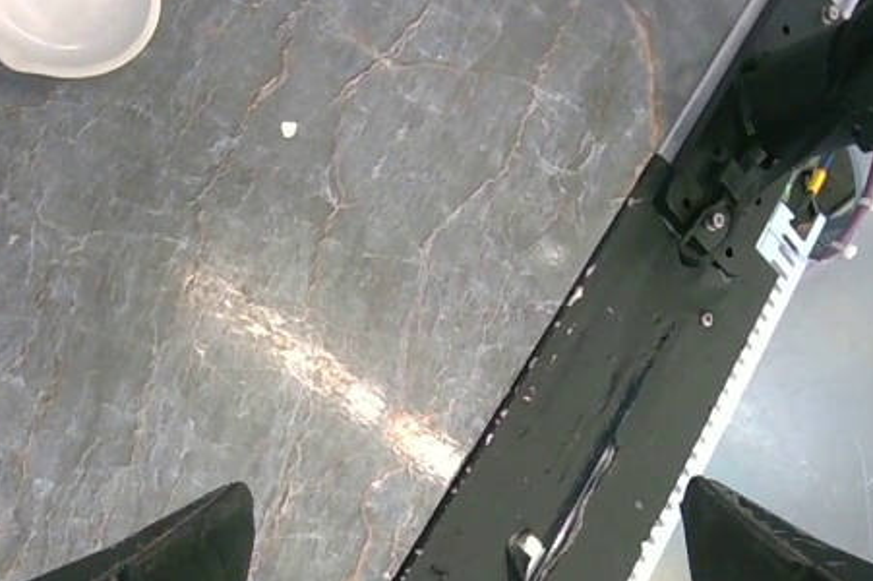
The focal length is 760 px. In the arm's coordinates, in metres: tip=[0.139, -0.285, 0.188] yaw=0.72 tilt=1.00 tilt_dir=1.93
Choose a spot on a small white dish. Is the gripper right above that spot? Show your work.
Small white dish: at (62, 6)
Going straight down, the gripper lands at: (259, 460)
Gap right in the picture ≈ -0.073 m
Gap up in the picture ≈ 0.157 m
Picture right, in the arm's axes = (cos(yaw), sin(yaw)) = (cos(0.72), sin(0.72)) = (0.752, 0.659)
Picture up, in the arm's axes = (-sin(yaw), cos(yaw)) = (-0.659, 0.752)
Move = gap right × picture right + gap up × picture up = -0.073 × (0.752, 0.659) + 0.157 × (-0.659, 0.752) = (-0.158, 0.070) m
New position = tip + move = (0.139, -0.285) + (-0.158, 0.070) = (-0.019, -0.215) m
Distance to move = √((-0.158)² + 0.070²) = 0.173 m
Lined up (within 0.02 m)? 0.173 ≥ 0.02, so no
